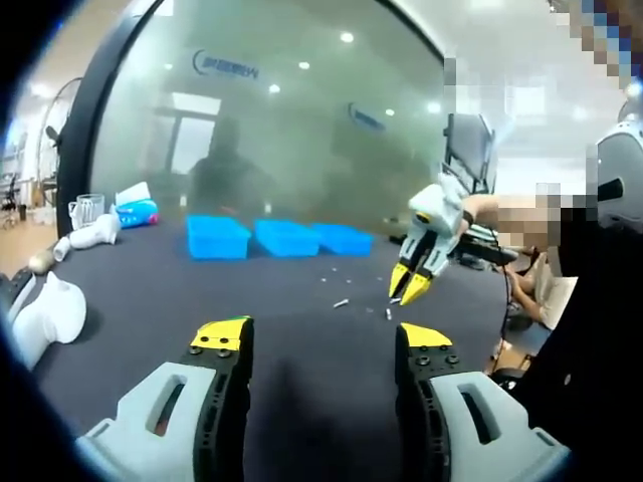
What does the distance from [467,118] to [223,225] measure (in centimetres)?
110.1

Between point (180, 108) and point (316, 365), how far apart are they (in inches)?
28.23

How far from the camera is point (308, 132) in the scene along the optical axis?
0.72m

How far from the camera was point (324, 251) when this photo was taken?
1.814 ft

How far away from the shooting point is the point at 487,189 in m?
1.19

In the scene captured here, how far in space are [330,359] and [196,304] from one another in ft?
0.54

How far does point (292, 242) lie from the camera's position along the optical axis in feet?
1.48

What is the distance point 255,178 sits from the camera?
0.66m

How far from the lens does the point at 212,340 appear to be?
7.7 cm

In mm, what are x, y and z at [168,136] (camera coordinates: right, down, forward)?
(-475, -291, 451)

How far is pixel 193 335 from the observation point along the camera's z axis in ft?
0.51

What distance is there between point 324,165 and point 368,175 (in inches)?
9.70

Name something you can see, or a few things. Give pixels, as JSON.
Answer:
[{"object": "big glass wall", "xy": [291, 121]}]

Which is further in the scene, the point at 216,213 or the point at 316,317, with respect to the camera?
the point at 216,213

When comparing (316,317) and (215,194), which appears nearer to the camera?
(316,317)

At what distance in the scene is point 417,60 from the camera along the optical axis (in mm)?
948

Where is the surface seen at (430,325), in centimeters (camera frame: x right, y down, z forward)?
(14.5, 13.0, 25.6)

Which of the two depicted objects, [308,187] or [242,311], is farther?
[308,187]
